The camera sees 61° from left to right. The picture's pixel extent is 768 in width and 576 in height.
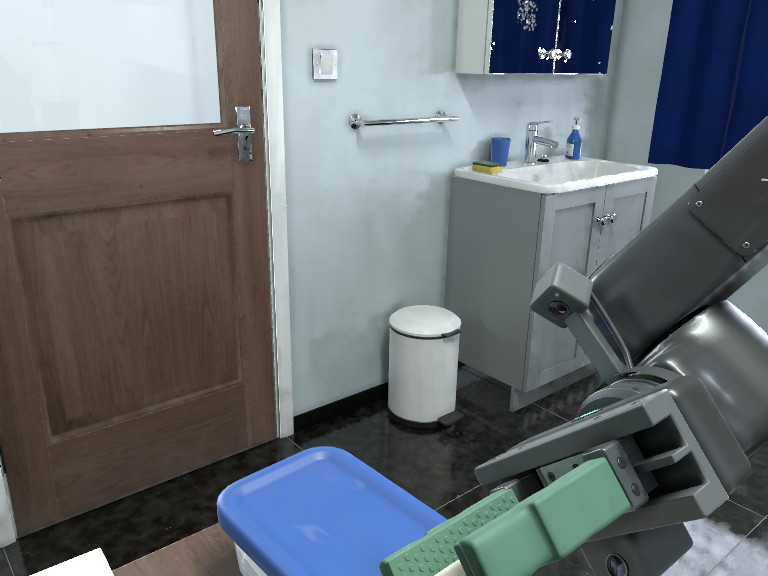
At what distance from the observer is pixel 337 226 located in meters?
2.11

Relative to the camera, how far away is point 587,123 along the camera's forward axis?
2.83 metres

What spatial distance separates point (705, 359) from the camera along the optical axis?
1.106ft

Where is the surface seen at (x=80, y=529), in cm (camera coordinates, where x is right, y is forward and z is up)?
(-81.7, 174.3, -65.0)

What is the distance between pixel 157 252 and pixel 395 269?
871 millimetres

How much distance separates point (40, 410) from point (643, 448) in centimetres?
172.4

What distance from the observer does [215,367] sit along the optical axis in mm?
1961

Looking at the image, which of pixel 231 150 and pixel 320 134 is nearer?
pixel 231 150

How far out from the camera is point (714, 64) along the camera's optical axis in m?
2.46

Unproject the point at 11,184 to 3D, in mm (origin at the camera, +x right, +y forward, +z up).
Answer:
(-852, 1480, 237)

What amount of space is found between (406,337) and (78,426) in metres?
1.01

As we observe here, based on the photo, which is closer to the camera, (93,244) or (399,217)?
(93,244)

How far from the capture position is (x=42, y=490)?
1.72 metres

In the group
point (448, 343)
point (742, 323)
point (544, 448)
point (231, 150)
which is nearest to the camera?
point (544, 448)

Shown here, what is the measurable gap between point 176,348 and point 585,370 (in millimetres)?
1619

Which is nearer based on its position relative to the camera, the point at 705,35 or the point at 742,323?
the point at 742,323

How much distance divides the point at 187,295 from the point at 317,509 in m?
1.42

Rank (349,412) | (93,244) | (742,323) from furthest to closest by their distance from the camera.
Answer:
1. (349,412)
2. (93,244)
3. (742,323)

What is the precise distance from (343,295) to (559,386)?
0.96 metres

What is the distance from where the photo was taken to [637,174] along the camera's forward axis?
2361mm

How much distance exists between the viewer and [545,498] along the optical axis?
0.752ft

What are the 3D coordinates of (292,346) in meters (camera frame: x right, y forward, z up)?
(-0.300, 2.120, -0.192)

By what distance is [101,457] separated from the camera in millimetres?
1799
